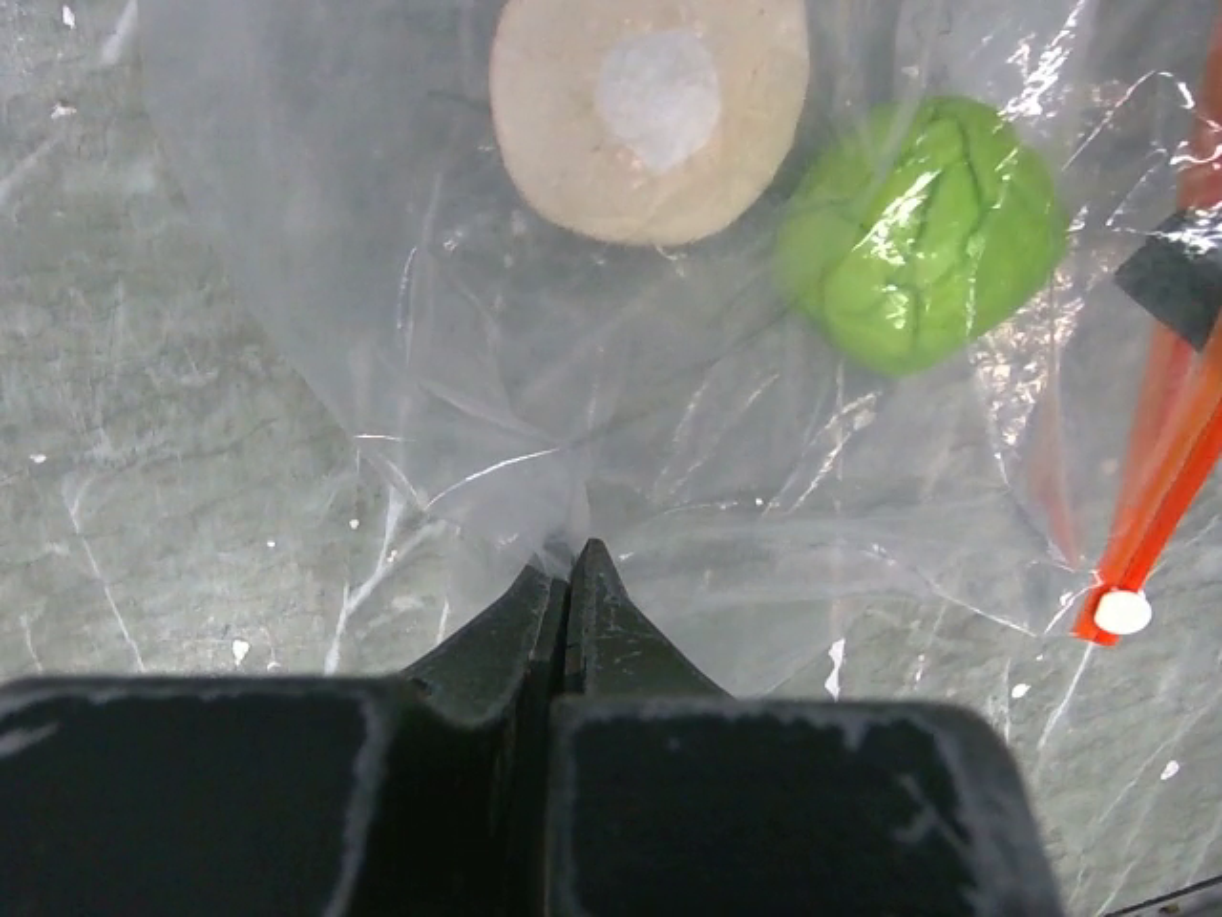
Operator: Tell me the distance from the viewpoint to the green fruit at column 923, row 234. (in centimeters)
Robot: about 19.3 centimeters
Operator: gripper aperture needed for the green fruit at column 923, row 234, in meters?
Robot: about 0.070 meters
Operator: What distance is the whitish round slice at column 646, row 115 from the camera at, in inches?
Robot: about 6.7 inches
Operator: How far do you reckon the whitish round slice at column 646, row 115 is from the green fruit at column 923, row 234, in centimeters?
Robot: about 7.9 centimeters
